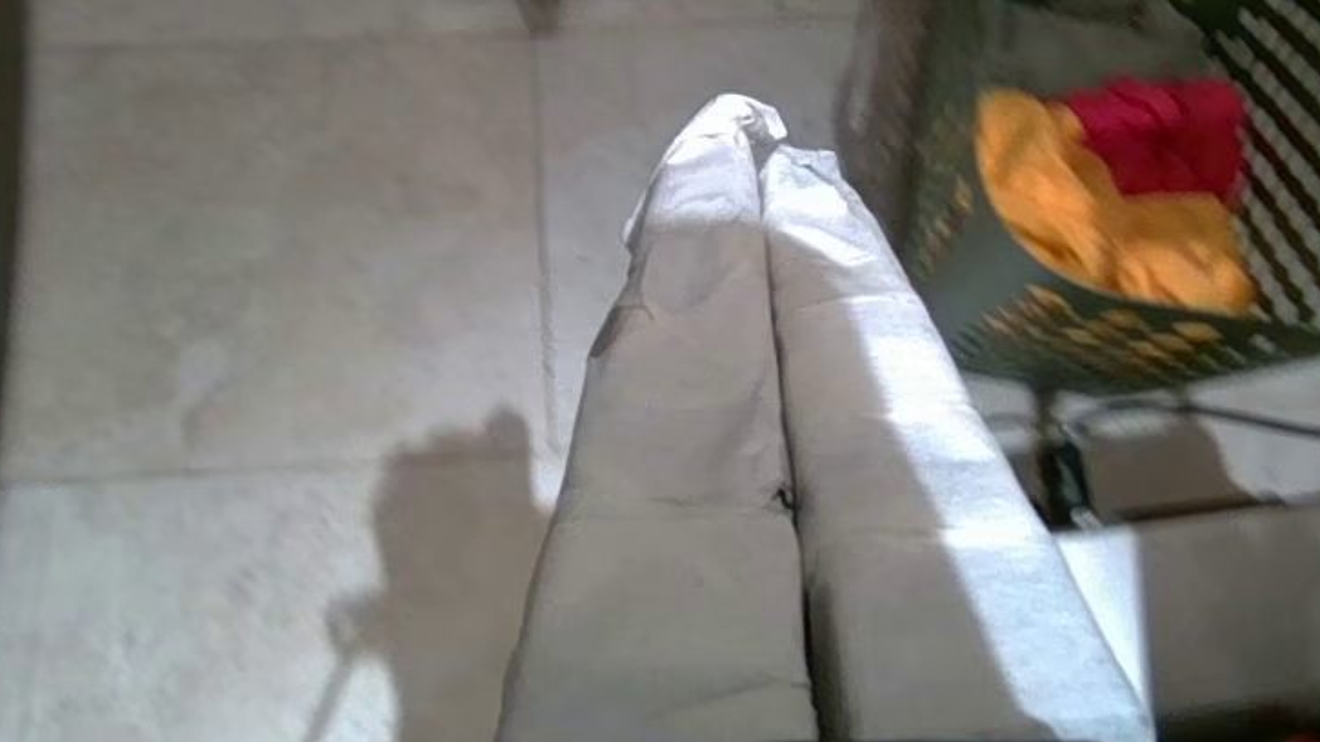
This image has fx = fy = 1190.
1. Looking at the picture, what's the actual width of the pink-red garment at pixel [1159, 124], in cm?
10.6 cm.
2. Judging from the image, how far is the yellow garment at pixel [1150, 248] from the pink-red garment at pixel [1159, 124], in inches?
4.0 in.
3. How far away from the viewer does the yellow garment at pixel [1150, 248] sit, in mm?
782 mm.
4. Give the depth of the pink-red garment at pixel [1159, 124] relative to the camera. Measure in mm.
827 mm.
